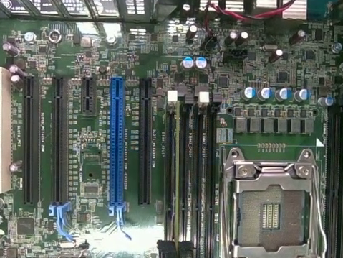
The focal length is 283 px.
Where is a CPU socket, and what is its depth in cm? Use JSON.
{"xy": [270, 214], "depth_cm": 21.2}
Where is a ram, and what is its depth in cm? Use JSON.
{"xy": [177, 170], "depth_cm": 20.6}
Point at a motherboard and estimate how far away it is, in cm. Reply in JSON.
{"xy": [84, 149], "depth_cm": 20.6}
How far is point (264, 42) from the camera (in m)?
0.21
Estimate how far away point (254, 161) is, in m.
0.21
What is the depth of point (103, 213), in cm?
20.8
